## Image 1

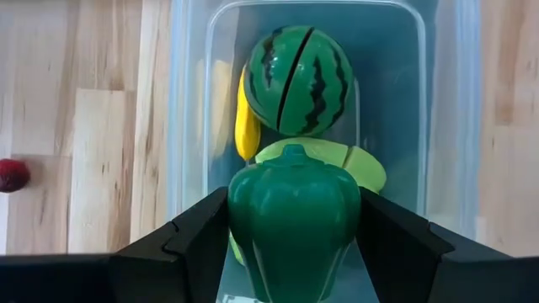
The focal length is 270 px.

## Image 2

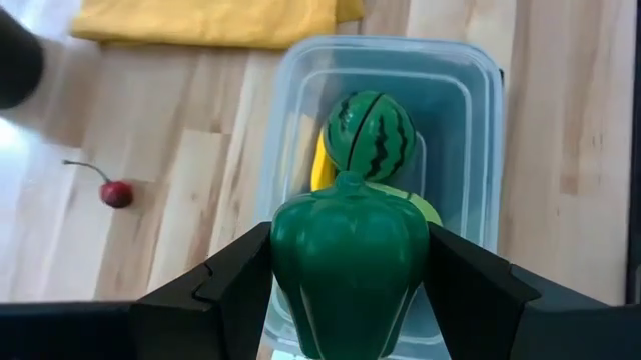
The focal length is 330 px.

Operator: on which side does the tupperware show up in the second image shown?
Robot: Right.
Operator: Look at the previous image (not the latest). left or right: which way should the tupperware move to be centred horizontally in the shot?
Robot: Left.
